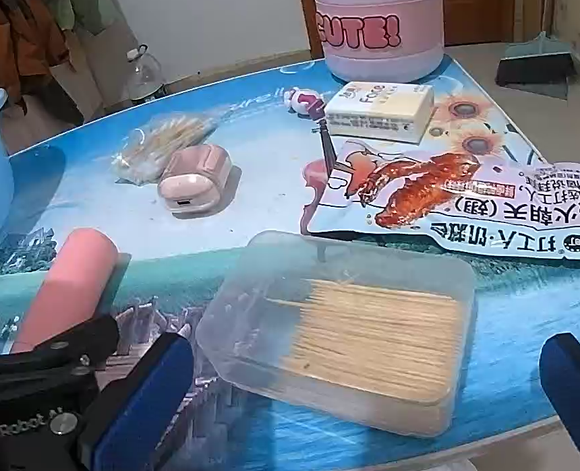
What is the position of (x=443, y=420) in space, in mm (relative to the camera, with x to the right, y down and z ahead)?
(48, 62, 119)

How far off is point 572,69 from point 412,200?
4.540ft

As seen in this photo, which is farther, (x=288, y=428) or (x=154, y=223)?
(x=154, y=223)

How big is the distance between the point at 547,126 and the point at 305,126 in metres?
1.084

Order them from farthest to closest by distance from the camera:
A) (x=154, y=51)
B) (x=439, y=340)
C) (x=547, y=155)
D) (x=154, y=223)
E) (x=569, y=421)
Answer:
(x=154, y=51) → (x=547, y=155) → (x=154, y=223) → (x=439, y=340) → (x=569, y=421)

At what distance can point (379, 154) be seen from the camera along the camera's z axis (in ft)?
0.761

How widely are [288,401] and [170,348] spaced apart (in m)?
0.060

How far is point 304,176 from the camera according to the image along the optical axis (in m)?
0.244

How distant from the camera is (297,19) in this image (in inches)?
58.34

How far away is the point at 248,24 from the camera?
150.0cm

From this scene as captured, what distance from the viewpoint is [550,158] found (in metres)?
0.939

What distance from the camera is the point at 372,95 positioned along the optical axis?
10.02 inches

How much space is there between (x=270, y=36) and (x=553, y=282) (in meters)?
1.632

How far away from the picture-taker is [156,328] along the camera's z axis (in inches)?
7.39

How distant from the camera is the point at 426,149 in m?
0.235

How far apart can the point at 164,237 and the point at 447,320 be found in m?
0.164

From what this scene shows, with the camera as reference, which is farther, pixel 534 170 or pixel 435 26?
pixel 435 26

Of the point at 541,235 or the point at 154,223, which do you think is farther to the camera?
the point at 154,223

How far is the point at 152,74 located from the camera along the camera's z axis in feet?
5.133

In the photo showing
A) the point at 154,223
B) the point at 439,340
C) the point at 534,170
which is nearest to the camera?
the point at 439,340

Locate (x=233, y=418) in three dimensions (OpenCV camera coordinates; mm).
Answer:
(-24, 69, 146)

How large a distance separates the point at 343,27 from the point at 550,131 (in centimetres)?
105.4

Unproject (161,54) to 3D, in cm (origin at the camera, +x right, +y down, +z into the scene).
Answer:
(-57.2, -74.4, 157.6)
